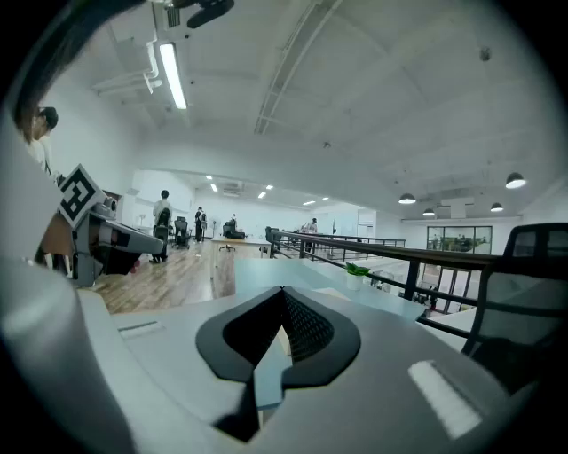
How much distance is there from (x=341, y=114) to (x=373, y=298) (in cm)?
302.1

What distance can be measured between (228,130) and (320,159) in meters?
2.373

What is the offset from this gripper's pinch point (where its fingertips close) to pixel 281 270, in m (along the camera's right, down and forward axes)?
(-0.013, 0.331, 0.894)

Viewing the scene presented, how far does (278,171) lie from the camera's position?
3079mm

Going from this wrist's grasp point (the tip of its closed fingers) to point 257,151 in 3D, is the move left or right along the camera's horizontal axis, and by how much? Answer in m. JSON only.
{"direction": "left", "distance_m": 0.610}

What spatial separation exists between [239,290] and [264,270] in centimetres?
36.6

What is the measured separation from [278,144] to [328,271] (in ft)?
9.884

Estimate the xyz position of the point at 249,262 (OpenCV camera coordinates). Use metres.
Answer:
(-0.305, 0.367, 1.134)

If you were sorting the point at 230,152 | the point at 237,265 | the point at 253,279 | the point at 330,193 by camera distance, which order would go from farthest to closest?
the point at 330,193, the point at 230,152, the point at 237,265, the point at 253,279

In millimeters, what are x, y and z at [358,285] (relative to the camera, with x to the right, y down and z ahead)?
(427, 369, 663)

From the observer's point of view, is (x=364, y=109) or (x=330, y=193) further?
(x=330, y=193)

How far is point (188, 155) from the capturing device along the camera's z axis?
99.37 inches

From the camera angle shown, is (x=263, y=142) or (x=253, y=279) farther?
(x=263, y=142)

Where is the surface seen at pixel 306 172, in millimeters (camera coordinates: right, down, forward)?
(560, -1235, 3222)

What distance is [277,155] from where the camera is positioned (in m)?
2.990

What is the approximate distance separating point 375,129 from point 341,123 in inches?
30.57

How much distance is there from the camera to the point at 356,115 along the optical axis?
2026 mm

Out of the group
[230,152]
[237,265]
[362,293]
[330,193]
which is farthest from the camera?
[330,193]

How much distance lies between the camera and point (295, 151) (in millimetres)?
3056

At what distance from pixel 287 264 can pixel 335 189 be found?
296.6 cm

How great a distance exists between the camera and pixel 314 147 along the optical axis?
312.6 centimetres

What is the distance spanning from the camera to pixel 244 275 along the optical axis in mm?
831

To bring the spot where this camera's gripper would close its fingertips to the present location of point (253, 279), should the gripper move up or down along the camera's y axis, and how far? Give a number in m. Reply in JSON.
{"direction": "down", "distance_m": 0.307}

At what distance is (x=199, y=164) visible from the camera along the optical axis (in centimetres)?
262.7

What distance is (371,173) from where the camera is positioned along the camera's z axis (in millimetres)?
3616

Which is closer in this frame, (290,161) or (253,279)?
(253,279)

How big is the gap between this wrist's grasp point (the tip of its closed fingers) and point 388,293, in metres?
0.845
